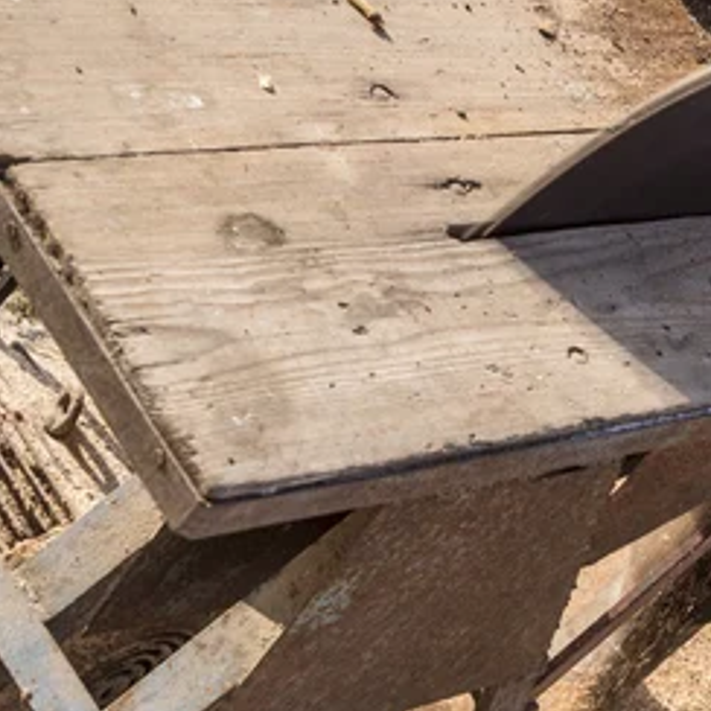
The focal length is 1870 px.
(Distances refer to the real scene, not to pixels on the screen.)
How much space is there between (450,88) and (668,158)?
0.29m

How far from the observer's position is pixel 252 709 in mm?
2098

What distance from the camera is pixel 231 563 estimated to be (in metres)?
2.22

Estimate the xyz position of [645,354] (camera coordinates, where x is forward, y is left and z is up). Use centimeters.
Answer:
(189, -29, 0)

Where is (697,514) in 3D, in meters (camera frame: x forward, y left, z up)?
(3.13, -0.57, -0.27)

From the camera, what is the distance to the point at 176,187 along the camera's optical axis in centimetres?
178

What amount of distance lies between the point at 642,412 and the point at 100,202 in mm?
560

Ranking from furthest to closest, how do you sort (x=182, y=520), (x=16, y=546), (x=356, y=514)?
(x=16, y=546) → (x=356, y=514) → (x=182, y=520)

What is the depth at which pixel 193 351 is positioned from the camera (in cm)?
164

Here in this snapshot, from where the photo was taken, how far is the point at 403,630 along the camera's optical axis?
7.19 feet

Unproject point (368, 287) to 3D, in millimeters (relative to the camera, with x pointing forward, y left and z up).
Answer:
(1786, -13, 66)

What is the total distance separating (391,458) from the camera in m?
1.64

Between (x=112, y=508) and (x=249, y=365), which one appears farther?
(x=112, y=508)

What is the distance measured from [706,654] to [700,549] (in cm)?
109

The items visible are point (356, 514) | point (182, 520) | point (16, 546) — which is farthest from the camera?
point (16, 546)

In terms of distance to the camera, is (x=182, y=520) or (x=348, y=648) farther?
(x=348, y=648)

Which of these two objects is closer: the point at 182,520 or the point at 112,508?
the point at 182,520

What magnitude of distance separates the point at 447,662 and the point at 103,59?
901 millimetres

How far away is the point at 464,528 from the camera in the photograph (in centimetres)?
210

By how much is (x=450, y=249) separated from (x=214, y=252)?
267 millimetres

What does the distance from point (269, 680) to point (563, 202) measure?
0.61 metres

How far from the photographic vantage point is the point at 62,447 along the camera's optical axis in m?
2.42

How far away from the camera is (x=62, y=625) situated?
1997mm
